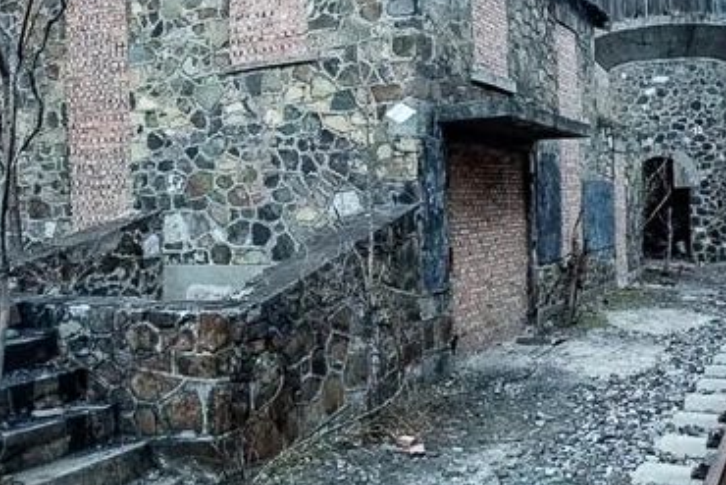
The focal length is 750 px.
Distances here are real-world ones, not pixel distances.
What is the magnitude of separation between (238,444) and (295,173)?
336cm

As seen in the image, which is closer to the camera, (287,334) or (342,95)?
(287,334)

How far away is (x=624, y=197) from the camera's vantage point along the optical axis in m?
13.8

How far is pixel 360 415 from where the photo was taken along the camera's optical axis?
655 centimetres

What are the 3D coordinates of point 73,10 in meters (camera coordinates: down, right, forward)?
(-3.00, -3.58, 10.31)

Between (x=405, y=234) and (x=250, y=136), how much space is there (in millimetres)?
2291

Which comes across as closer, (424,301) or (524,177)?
(424,301)

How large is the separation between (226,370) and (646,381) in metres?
3.76

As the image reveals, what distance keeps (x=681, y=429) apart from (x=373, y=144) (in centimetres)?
415

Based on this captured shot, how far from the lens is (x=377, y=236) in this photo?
6940 millimetres

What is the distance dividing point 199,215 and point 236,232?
567mm

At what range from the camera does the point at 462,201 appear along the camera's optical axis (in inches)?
338

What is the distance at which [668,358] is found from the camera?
771cm

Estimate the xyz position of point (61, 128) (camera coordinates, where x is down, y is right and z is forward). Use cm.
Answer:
(-153, -374, 1061)

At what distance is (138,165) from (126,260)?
1206mm

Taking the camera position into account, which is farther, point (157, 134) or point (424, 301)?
point (157, 134)

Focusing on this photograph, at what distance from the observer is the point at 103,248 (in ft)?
29.0

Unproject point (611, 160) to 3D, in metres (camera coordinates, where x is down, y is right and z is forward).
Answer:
(-1.50, 4.54, 13.12)

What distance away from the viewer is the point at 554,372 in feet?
25.3

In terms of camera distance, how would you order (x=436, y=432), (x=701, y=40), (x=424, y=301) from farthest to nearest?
(x=701, y=40), (x=424, y=301), (x=436, y=432)

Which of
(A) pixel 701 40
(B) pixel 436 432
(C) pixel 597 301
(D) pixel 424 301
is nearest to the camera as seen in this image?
(B) pixel 436 432

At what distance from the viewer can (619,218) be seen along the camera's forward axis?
13472 millimetres

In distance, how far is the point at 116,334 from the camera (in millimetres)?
6080
